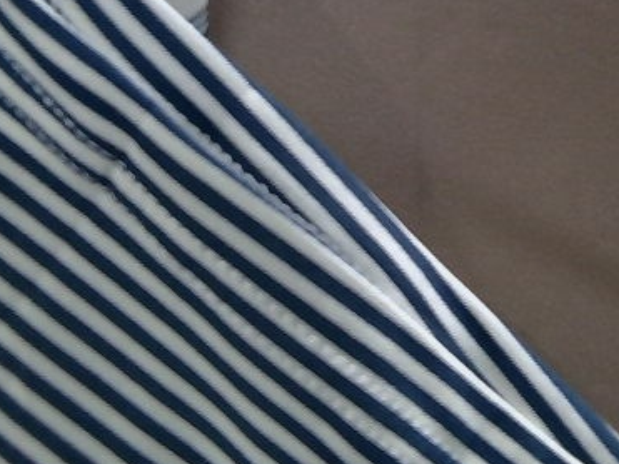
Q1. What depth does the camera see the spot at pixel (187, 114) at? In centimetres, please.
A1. I'd say 13.5 cm.

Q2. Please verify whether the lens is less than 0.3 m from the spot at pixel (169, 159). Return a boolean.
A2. True

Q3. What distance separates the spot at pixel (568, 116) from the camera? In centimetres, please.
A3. Around 14.6 cm.

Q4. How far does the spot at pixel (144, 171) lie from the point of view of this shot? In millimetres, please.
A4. It's 137 mm away.

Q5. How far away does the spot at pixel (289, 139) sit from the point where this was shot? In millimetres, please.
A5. The spot at pixel (289, 139) sits about 133 mm away.

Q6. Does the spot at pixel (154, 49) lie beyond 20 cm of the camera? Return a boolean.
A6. False

